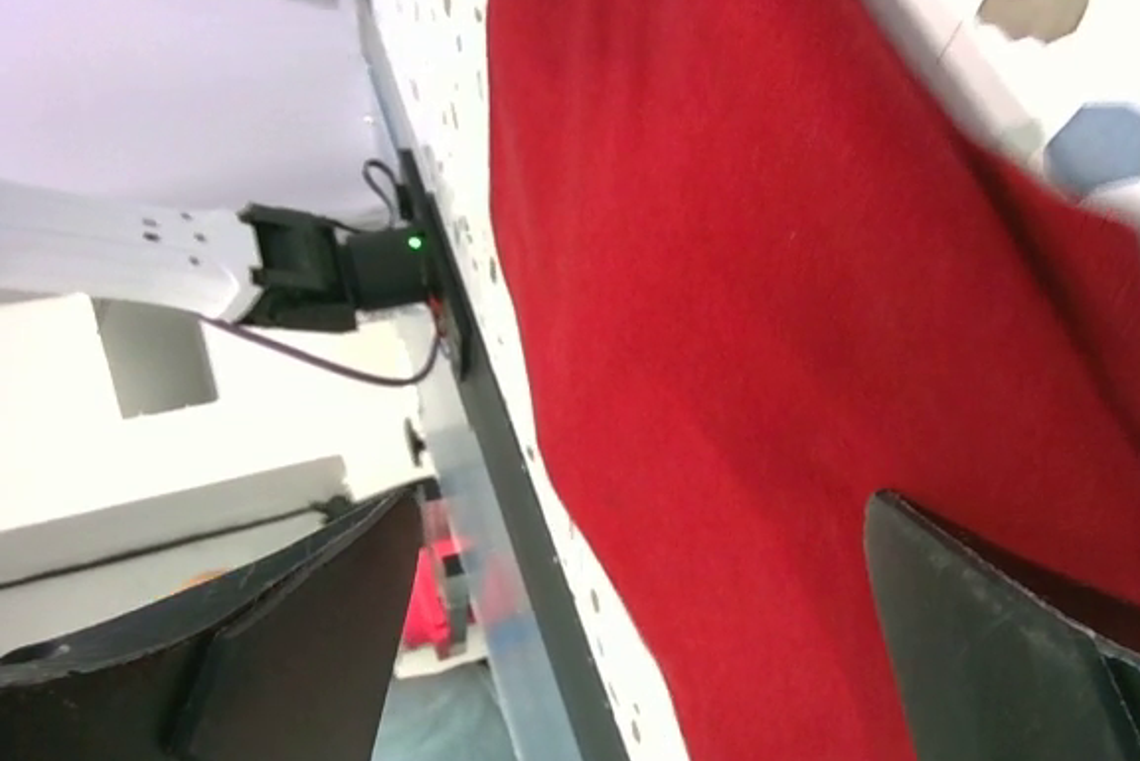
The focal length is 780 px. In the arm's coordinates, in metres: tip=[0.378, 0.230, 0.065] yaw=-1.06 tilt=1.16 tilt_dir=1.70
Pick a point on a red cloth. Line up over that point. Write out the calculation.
Red cloth: pixel (797, 305)
Spot straight below the gripper: (817, 460)
Gap right in the image ≈ -0.009 m
Gap up in the image ≈ 0.033 m
Image right, in the arm's axes = (cos(yaw), sin(yaw)) = (cos(-1.06), sin(-1.06)) = (0.489, -0.872)
Image up, in the arm's axes = (-sin(yaw), cos(yaw)) = (0.872, 0.489)
Move = gap right * image right + gap up * image up = -0.009 * (0.489, -0.872) + 0.033 * (0.872, 0.489) = (0.024, 0.024) m
Target = tip + move = (0.378, 0.230) + (0.024, 0.024) = (0.402, 0.254) m
Length of the move = sqrt(0.024^2 + 0.024^2) = 0.034 m
Already lined up (within 0.02 m)? 0.034 >= 0.02, so no
